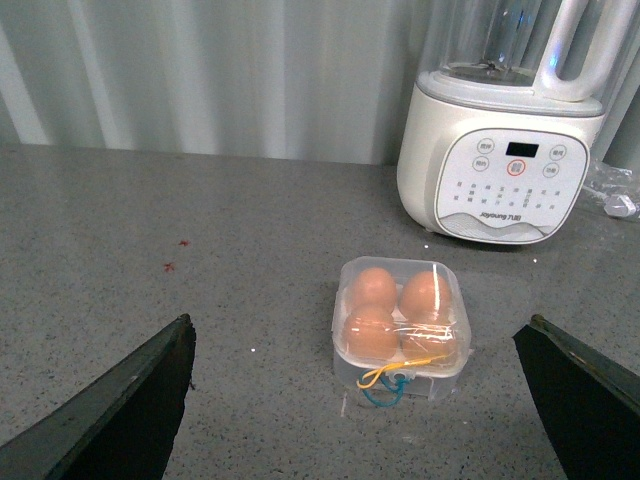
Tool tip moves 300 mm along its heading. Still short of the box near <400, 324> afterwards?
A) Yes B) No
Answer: B
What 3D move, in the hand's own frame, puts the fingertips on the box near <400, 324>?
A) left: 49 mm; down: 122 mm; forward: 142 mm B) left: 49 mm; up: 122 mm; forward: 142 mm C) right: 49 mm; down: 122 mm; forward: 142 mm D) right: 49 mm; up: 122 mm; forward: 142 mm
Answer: C
